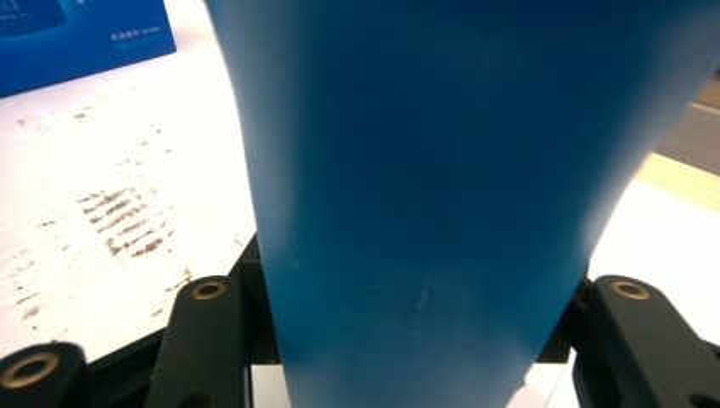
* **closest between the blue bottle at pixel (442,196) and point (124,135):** the blue bottle at pixel (442,196)
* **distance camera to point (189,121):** 0.299 m
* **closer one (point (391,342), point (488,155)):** point (488,155)
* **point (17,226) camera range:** 0.209 m
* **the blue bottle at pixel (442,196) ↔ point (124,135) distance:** 0.309 m
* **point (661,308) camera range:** 0.067 m
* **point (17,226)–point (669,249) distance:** 0.372 m
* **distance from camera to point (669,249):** 0.209 m
